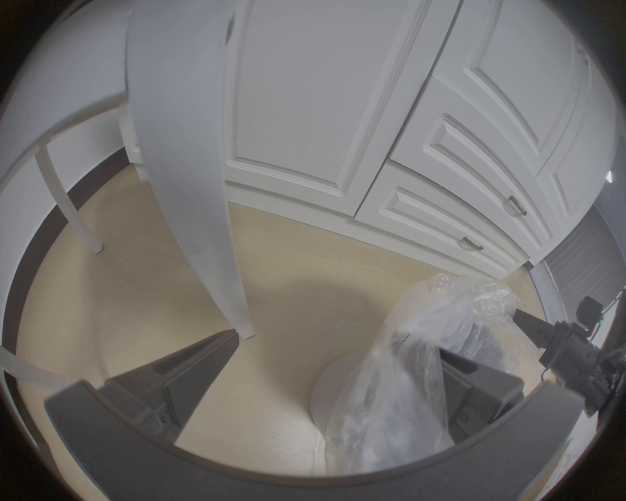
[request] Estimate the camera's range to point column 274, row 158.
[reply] around 0.351 m
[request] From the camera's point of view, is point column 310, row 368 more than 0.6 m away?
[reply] no
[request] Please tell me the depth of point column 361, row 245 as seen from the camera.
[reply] around 0.513 m
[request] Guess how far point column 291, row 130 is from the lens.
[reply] around 0.296 m
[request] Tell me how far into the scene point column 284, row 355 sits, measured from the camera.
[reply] around 0.287 m
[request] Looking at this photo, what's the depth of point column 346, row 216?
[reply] around 0.453 m
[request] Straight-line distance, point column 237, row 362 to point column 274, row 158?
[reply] around 0.426 m
